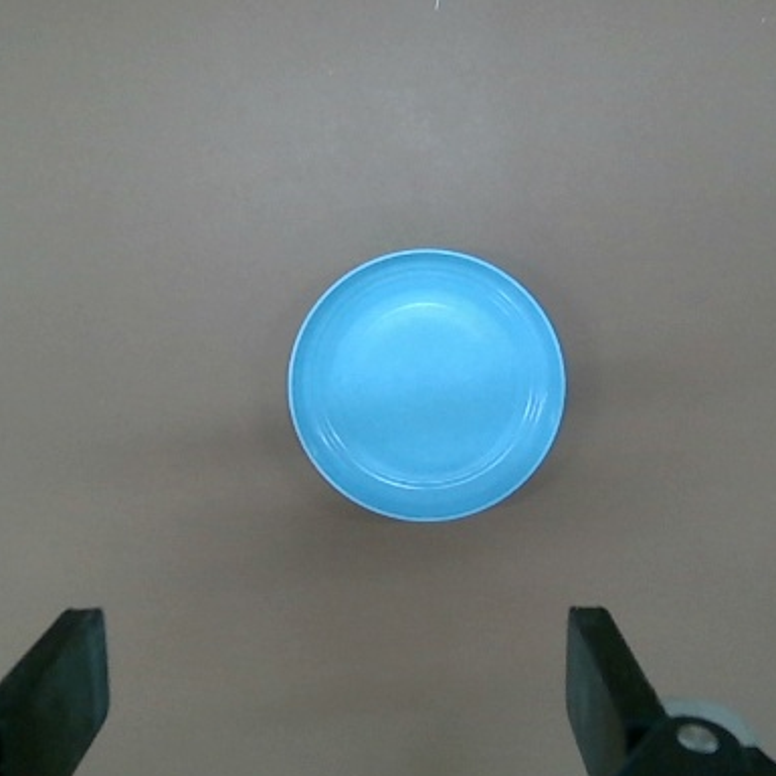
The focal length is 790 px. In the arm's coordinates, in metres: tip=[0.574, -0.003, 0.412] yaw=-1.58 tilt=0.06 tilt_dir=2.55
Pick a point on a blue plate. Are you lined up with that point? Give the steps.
Blue plate: at (425, 370)
Going straight down, the gripper lands at: (391, 337)
Error right in the picture ~ 0.024 m
Error up in the picture ~ -0.025 m
Picture right, in the arm's axes = (cos(yaw), sin(yaw)) = (cos(-1.58), sin(-1.58)) = (-0.009, -1.000)
Picture up, in the arm's axes = (-sin(yaw), cos(yaw)) = (1.000, -0.009)
Move = error right * picture right + error up * picture up = 0.024 * (-0.009, -1.000) + (-0.025) * (1.000, -0.009) = (-0.025, -0.024) m
Target = tip + move = (0.574, -0.003) + (-0.025, -0.024) = (0.549, -0.027) m
Distance to move = sqrt((-0.025)**2 + (-0.024)**2) = 0.035 m
Lined up (within 0.02 m)? 0.035 >= 0.02, so no
